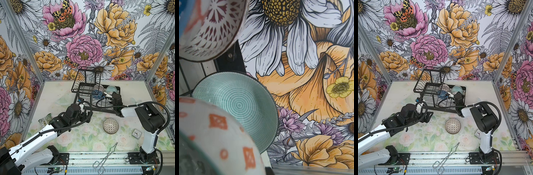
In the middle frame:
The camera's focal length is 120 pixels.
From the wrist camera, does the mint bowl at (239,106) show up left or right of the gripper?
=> left
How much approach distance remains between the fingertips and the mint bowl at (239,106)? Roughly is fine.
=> 0.09 m
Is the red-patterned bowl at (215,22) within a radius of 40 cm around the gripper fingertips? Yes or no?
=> yes
